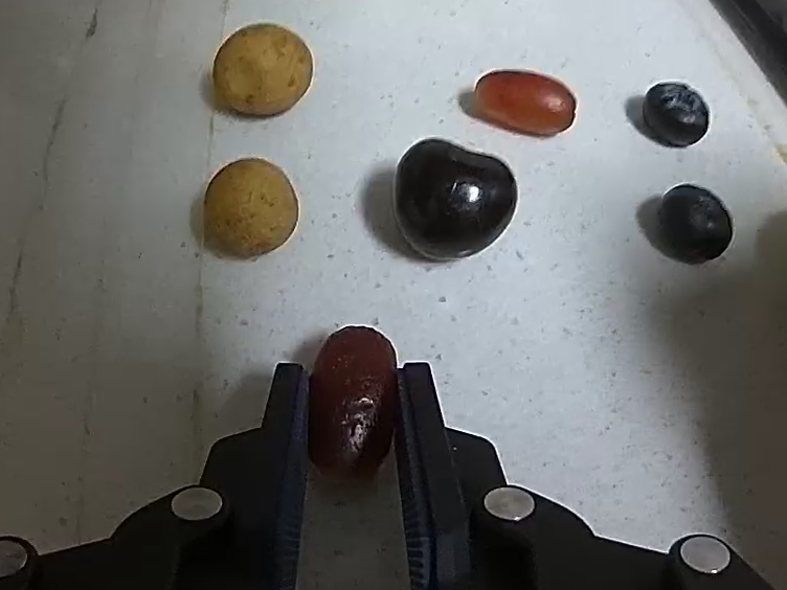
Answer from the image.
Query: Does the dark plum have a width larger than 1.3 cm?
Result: Yes.
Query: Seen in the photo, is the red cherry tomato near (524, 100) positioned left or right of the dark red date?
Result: Right.
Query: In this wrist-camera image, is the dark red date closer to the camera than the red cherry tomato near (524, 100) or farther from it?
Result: Closer.
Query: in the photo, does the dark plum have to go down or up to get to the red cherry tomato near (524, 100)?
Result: Up.
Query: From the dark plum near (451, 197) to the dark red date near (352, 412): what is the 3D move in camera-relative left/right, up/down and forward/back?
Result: Left 2.2 cm / down 4.0 cm / back 2.7 cm.
